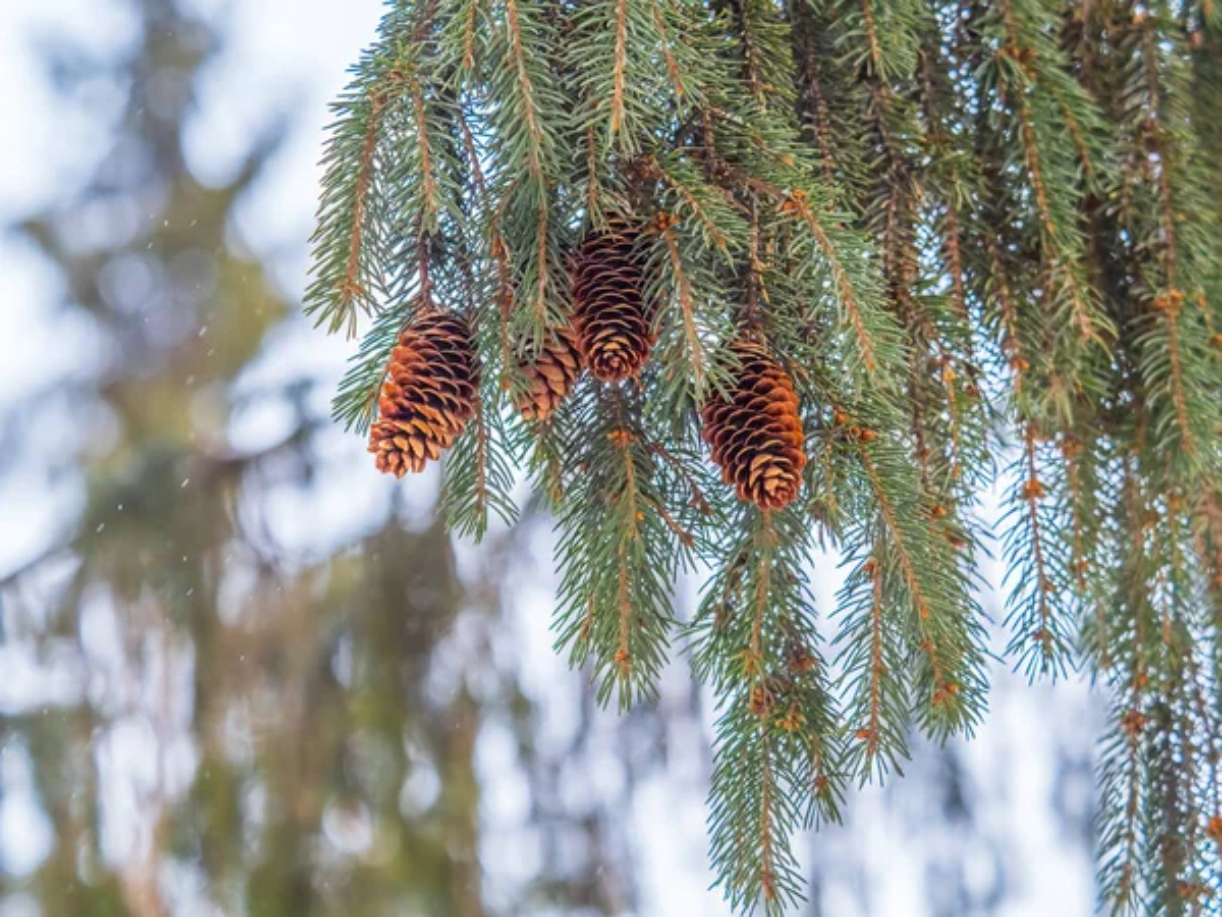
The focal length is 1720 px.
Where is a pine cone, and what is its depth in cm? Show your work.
Pixel: (424, 394)
Endpoints: (396, 475), (453, 314)
Size in pixels = sqrt((453 - 396)^2 + (475 - 314)^2) = 171 px
Real size: about 4.9 cm
Depth = focal length * real size / size in pixels = 1720 * 4.9 / 171 = 49.3 cm
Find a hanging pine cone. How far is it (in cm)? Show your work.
Pixel: (758, 430)
Endpoints: (748, 341), (766, 508)
Size in pixels = sqrt((766 - 748)^2 + (508 - 341)^2) = 168 px
Real size: about 4.8 cm
Depth = focal length * real size / size in pixels = 1720 * 4.8 / 168 = 49.1 cm
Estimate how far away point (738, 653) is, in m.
0.537
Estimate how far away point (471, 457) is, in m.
0.533
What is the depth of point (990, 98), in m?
0.630
